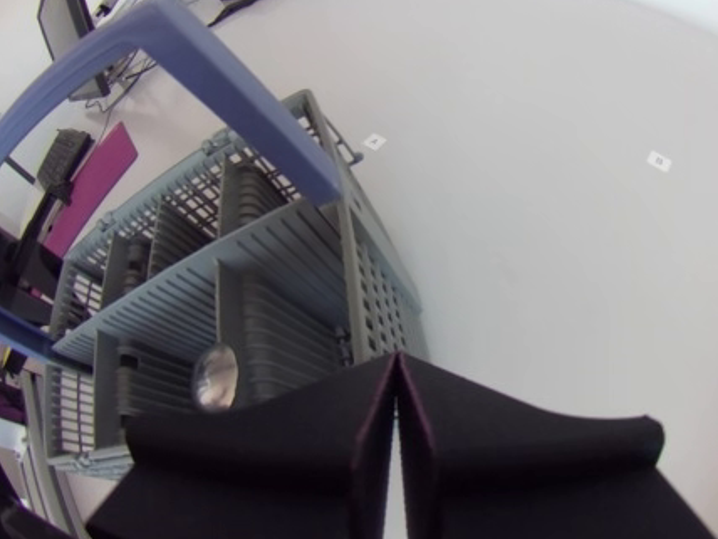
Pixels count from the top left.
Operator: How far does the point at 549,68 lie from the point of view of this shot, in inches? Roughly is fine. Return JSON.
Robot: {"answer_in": 11}
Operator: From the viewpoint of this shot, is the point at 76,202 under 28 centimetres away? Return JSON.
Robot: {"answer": false}
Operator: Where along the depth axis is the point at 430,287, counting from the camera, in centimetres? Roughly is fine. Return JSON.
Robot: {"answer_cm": 24}
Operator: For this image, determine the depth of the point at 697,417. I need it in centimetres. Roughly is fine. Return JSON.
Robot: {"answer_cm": 14}
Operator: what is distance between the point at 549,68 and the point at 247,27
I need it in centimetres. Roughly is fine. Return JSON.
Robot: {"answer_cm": 60}
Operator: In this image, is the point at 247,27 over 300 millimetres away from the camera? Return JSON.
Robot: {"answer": true}
